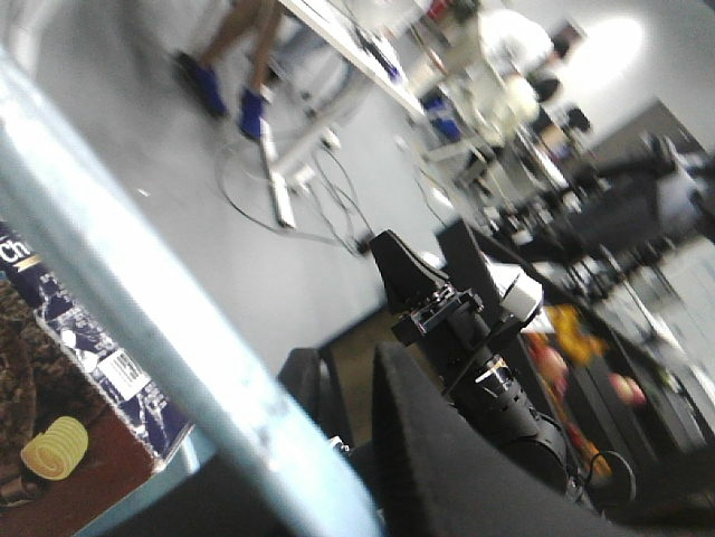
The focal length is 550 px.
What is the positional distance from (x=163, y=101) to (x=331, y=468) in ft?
7.12

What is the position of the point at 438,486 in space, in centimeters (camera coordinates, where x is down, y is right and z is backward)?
(3.0, 1.1, -6.8)

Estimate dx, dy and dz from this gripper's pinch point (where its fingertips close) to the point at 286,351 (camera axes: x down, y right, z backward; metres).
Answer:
(0.324, -0.191, -1.644)

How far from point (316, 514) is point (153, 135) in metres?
1.99

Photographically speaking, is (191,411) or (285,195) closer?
(191,411)

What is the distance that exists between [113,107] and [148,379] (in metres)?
1.74

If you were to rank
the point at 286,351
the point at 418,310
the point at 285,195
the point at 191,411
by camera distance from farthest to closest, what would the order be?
1. the point at 285,195
2. the point at 286,351
3. the point at 418,310
4. the point at 191,411

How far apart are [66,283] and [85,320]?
0.535ft

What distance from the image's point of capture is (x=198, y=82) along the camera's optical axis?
223.1 centimetres

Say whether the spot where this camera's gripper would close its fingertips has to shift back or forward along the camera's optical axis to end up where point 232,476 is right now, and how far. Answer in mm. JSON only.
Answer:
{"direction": "back", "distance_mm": 53}

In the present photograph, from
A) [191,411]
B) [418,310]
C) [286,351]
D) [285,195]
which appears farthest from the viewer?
[285,195]

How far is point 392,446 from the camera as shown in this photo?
0.09 meters

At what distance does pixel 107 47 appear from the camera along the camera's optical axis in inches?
73.24

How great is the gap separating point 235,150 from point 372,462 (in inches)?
79.34

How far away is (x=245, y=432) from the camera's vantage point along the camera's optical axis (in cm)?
6.9

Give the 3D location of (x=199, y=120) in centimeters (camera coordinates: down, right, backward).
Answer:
(-48.4, -58.3, -219.4)

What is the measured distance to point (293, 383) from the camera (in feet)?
0.32

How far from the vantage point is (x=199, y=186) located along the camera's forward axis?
6.378 feet

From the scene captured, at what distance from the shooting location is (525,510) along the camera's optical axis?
0.204 ft

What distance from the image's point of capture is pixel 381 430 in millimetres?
103

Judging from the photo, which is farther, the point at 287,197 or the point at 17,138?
the point at 287,197

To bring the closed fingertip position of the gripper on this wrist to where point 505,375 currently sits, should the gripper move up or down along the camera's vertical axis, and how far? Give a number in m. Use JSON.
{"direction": "down", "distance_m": 0.084}

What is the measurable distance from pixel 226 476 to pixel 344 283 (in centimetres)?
222.7

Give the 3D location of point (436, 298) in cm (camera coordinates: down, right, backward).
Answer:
(4.8, 7.8, -47.1)

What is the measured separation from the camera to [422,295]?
47.5cm

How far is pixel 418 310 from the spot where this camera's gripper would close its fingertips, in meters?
0.35

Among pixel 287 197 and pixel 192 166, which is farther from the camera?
pixel 287 197
